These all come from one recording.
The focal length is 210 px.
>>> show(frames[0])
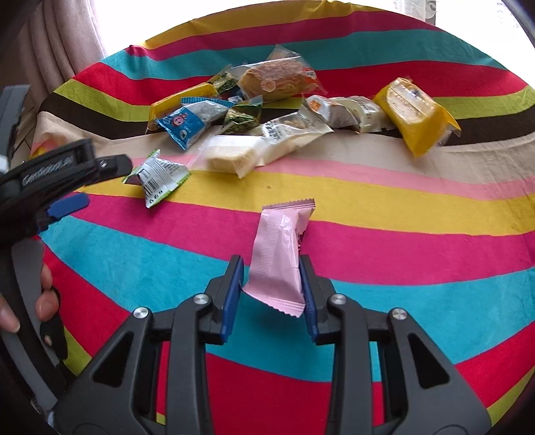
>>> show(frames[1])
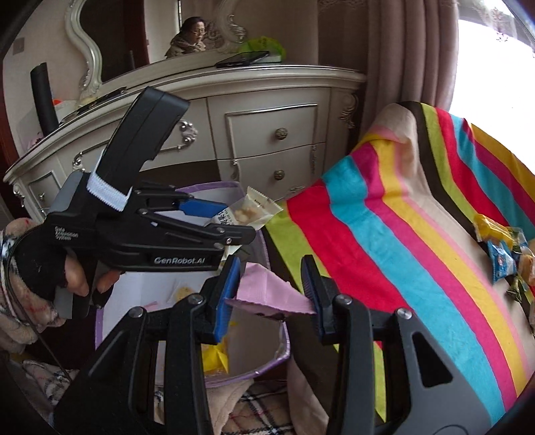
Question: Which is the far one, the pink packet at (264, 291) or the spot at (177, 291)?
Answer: the spot at (177, 291)

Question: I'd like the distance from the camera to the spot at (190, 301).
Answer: 75 mm

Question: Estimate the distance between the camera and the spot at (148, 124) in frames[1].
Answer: 86 mm

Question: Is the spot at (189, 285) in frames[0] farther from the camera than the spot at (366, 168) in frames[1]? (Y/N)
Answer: N

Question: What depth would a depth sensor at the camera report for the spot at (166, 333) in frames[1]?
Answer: 63 mm

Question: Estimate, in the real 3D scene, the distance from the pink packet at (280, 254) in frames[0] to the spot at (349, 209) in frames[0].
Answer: 76 mm

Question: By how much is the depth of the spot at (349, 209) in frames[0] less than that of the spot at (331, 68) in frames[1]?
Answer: 198 mm

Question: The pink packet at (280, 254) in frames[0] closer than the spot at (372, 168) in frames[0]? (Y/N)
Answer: Y

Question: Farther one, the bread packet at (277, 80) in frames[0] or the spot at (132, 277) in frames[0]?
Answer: the bread packet at (277, 80) in frames[0]

